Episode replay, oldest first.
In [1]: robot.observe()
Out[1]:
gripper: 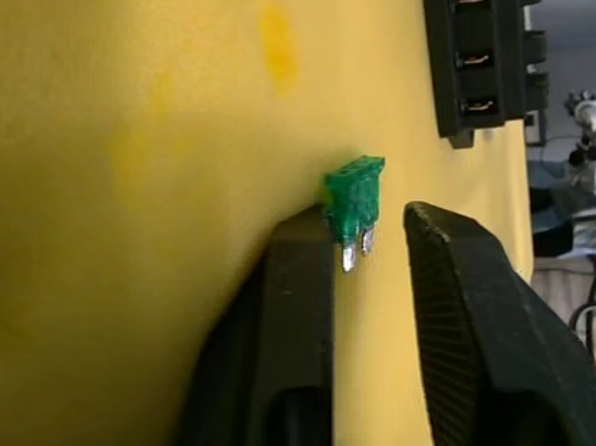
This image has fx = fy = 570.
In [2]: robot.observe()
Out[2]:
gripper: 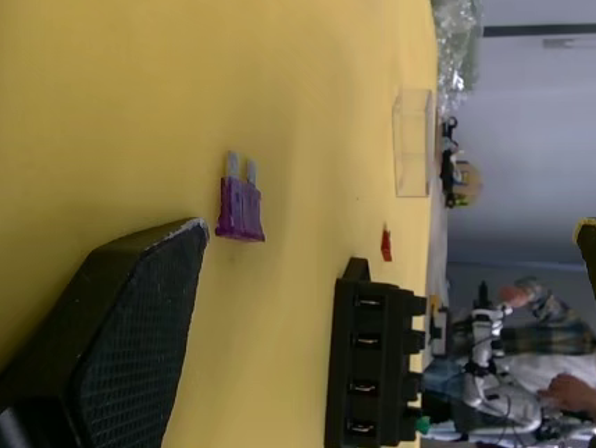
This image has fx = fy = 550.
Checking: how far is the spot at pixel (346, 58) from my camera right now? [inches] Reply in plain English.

The camera sees the spot at pixel (346, 58) at a depth of 9.3 inches.

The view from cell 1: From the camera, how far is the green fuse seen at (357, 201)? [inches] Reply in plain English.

The green fuse seen at (357, 201) lies at roughly 4.0 inches from the camera.

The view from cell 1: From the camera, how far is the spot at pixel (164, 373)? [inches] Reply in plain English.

Seen from the camera, the spot at pixel (164, 373) lies at a depth of 2.7 inches.

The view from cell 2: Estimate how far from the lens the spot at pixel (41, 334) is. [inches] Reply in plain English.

The picture puts the spot at pixel (41, 334) at a depth of 2.6 inches.

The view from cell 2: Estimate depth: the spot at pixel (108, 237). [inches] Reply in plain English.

The z-distance from the camera to the spot at pixel (108, 237) is 3.3 inches.

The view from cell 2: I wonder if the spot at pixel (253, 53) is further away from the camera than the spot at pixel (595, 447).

Nope

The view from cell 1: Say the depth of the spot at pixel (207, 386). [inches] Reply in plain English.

The range from the camera to the spot at pixel (207, 386) is 2.6 inches.

